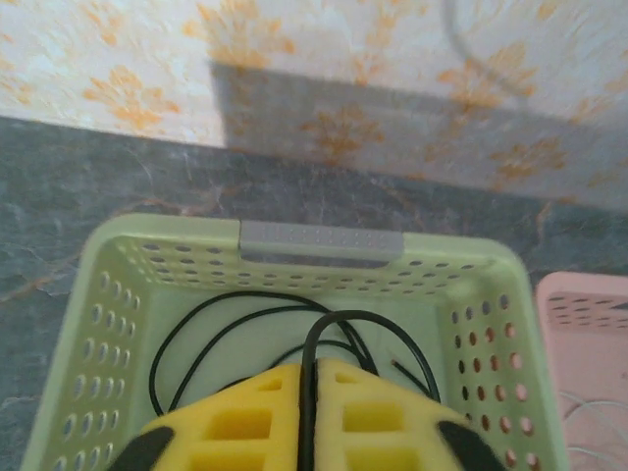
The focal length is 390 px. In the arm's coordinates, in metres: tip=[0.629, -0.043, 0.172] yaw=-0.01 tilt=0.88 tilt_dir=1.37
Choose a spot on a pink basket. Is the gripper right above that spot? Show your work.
Pink basket: pixel (583, 308)
Where the gripper would land: (261, 393)
Gap right in the picture ≈ 0.182 m
Gap up in the picture ≈ 0.044 m
Picture right, in the arm's axes = (cos(yaw), sin(yaw)) = (cos(-0.01), sin(-0.01)) = (1.000, -0.010)
Picture up, in the arm's axes = (-sin(yaw), cos(yaw)) = (0.010, 1.000)
Move = gap right × picture right + gap up × picture up = 0.182 × (1.000, -0.010) + 0.044 × (0.010, 1.000) = (0.182, 0.042) m
Target = tip + move = (0.629, -0.043) + (0.182, 0.042) = (0.811, -0.001) m
Length of the move = √(0.182² + 0.042²) = 0.187 m
Lined up (within 0.02 m)? 0.187 ≥ 0.02, so no
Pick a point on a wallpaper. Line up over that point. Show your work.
Wallpaper: pixel (497, 95)
Where the gripper would land: (261, 393)
Gap right in the picture ≈ 0.127 m
Gap up in the picture ≈ 0.163 m
Picture right, in the arm's axes = (cos(yaw), sin(yaw)) = (cos(-0.01), sin(-0.01)) = (1.000, -0.010)
Picture up, in the arm's axes = (-sin(yaw), cos(yaw)) = (0.010, 1.000)
Move = gap right × picture right + gap up × picture up = 0.127 × (1.000, -0.010) + 0.163 × (0.010, 1.000) = (0.129, 0.162) m
Target = tip + move = (0.629, -0.043) + (0.129, 0.162) = (0.758, 0.119) m
Length of the move = √(0.129² + 0.162²) = 0.207 m
Lined up already (within 0.02 m)? 0.207 ≥ 0.02, so no
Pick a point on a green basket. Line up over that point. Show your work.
Green basket: pixel (456, 291)
Where the gripper would land: (261, 393)
Gap right in the picture ≈ 0.112 m
Gap up in the picture ≈ 0.056 m
Picture right, in the arm's axes = (cos(yaw), sin(yaw)) = (cos(-0.01), sin(-0.01)) = (1.000, -0.010)
Picture up, in the arm's axes = (-sin(yaw), cos(yaw)) = (0.010, 1.000)
Move = gap right × picture right + gap up × picture up = 0.112 × (1.000, -0.010) + 0.056 × (0.010, 1.000) = (0.113, 0.055) m
Target = tip + move = (0.629, -0.043) + (0.113, 0.055) = (0.742, 0.012) m
Length of the move = √(0.113² + 0.055²) = 0.126 m
Lined up already (within 0.02 m)? 0.126 ≥ 0.02, so no
